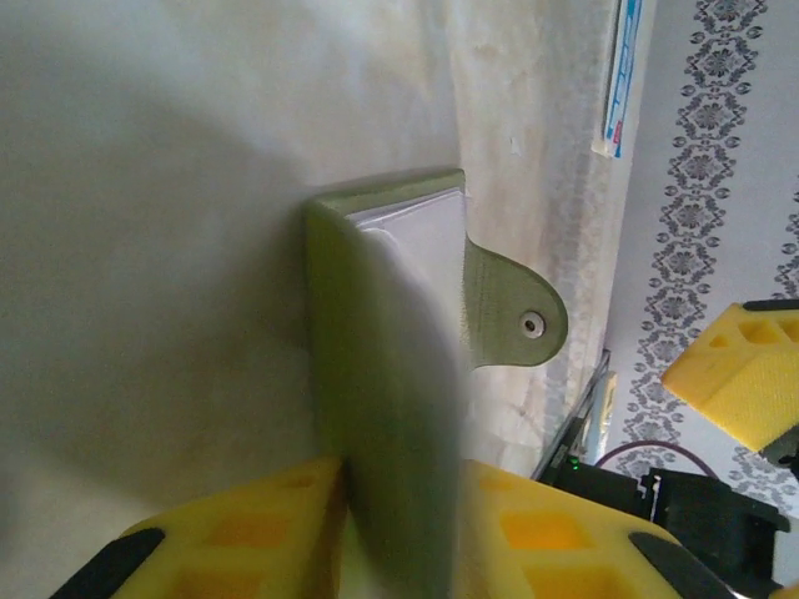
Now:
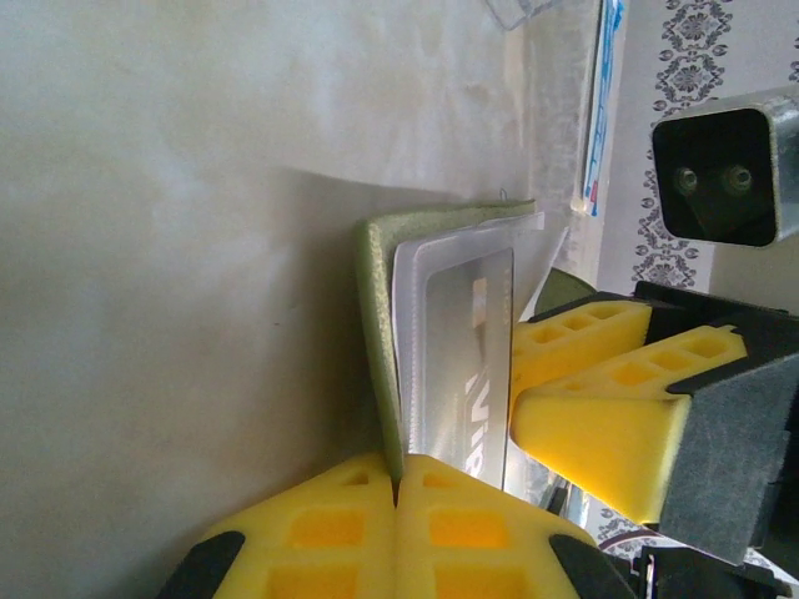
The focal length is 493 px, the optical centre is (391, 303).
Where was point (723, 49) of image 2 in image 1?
out of view
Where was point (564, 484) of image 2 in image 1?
[583, 416]
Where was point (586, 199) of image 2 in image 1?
[607, 140]
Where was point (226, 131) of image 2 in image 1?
[287, 108]
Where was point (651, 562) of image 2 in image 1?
[656, 481]
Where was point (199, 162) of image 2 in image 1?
[270, 132]
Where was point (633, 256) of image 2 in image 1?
[662, 198]
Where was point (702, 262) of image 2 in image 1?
[732, 203]
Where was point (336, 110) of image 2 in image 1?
[363, 83]
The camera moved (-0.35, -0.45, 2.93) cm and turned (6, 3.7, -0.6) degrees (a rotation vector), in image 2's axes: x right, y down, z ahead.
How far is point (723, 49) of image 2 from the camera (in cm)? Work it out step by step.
In image 1: out of view, so can't triangulate
Depth ≈ 56.9 cm
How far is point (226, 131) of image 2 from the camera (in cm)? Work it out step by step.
In image 1: (287, 108)
Lens distortion: small
With the camera's turn undone = (287, 108) rotated by (-6, -3.7, 0.6) degrees = (259, 162)
Disparity in x = 259 − 226 = 33 px
Pixels from centre = 259 − 391 = -132 px
Depth = (focal length × move right − pixels from centre × move ahead) ÷ disparity = (493 × (-0.35) − (-132) × 2.93) ÷ 33 = (-172.55 − (-386.76)) ÷ 33 = 214.21 ÷ 33 = 6.5 cm
